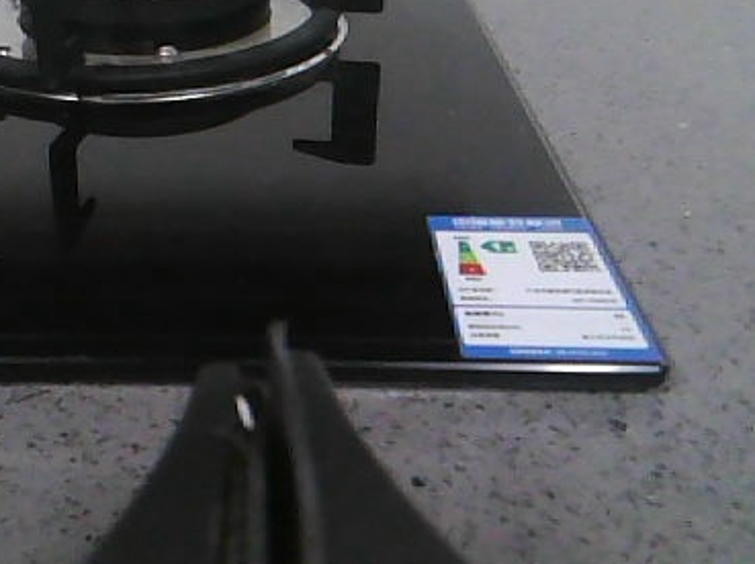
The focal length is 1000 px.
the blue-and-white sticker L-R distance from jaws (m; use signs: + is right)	0.072
